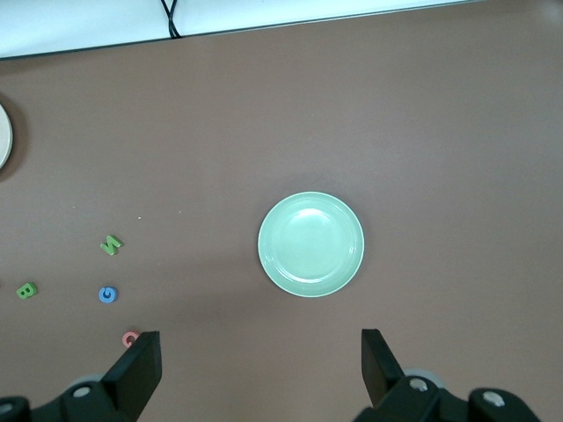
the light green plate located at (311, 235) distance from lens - 25.8 in
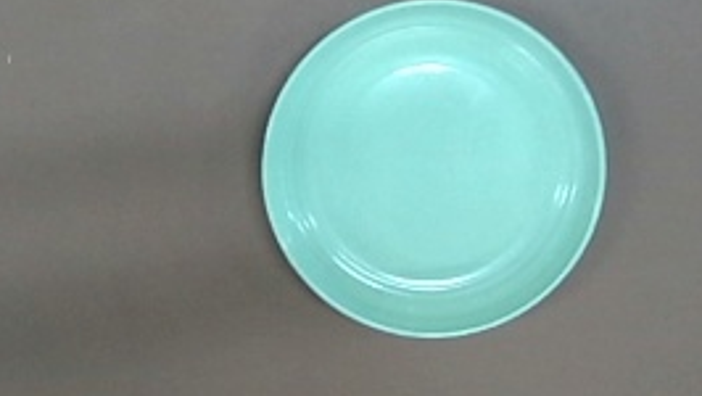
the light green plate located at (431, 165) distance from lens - 24.0 in
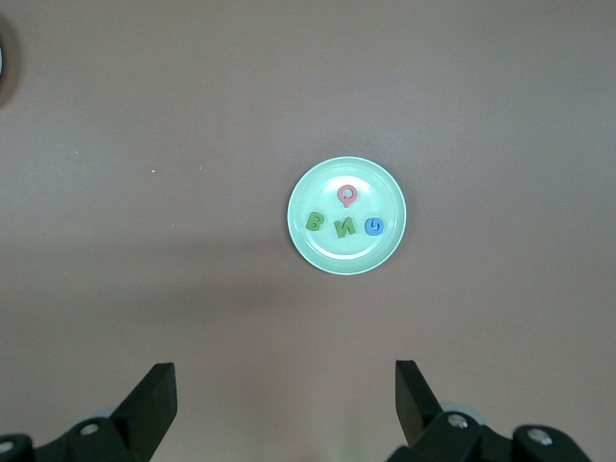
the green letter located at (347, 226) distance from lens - 25.2 in
